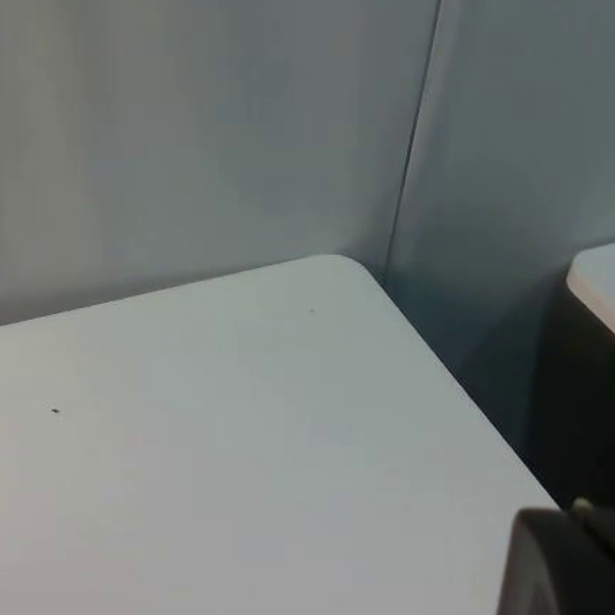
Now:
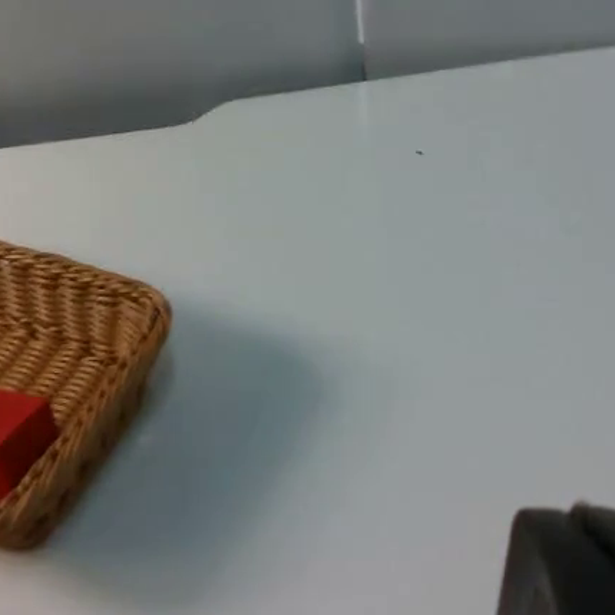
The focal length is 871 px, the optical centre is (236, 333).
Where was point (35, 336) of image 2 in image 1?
out of view
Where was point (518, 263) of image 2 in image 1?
[168, 533]
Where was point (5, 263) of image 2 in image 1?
out of view
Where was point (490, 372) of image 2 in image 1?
out of view
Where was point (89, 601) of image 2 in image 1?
out of view
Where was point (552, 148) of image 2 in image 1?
[181, 393]
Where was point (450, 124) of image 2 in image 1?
[83, 372]
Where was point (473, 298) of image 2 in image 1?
[131, 585]
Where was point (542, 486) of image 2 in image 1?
out of view
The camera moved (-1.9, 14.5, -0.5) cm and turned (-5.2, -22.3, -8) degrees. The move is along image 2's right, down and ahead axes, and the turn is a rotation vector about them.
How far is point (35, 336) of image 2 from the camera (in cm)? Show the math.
In image 1: out of view, so can't triangulate
Depth by eye ≈ 62.4 cm
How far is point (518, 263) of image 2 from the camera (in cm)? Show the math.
In image 1: (168, 533)
Lens distortion: small
With the camera's turn undone = (168, 533) rotated by (5.2, 22.3, 8) degrees = (490, 470)
Disparity in y = 470 − 263 = 207 px
Pixels from centre = 470 − 333 = 137 px
Depth = (focal length × move down − pixels from centre × move ahead) ÷ disparity = (871 × 14.5 − 137 × (-0.5)) ÷ 207 = (12629.5 − (-68.5)) ÷ 207 = 12698 ÷ 207 = 61.3 cm
